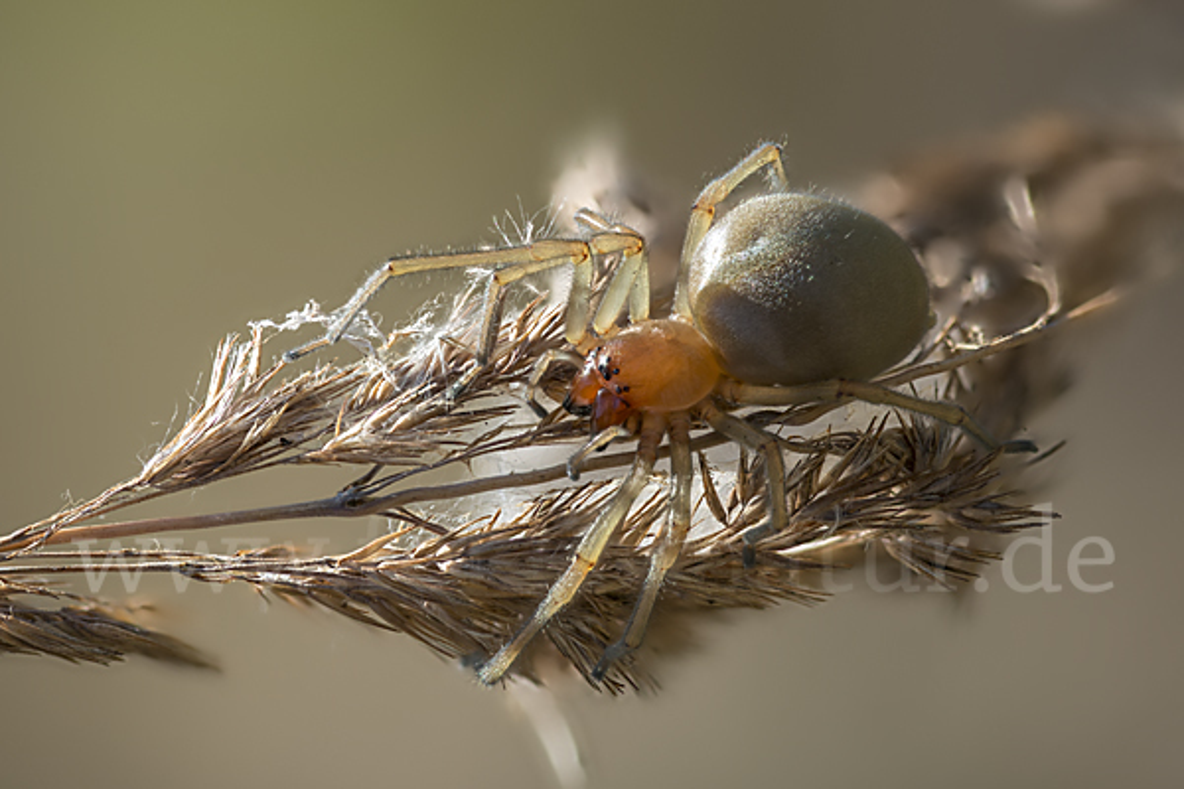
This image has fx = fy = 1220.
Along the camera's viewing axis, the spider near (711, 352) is 0.05 m out.
